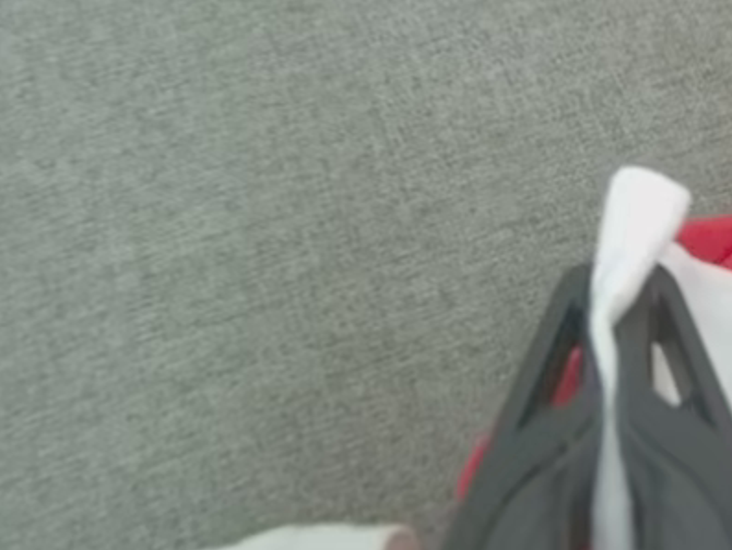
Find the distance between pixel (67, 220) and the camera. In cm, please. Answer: ~16.6 centimetres
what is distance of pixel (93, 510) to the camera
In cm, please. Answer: ~14.8 centimetres
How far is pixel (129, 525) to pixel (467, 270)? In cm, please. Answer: ~6.4 centimetres
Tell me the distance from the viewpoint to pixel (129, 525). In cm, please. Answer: ~14.6 centimetres
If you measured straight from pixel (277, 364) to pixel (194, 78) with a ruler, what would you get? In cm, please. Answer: ~5.7 centimetres
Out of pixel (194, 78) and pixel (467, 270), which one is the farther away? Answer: pixel (194, 78)
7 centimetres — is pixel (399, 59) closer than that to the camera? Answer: no
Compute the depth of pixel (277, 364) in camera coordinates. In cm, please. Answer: ~14.9 centimetres
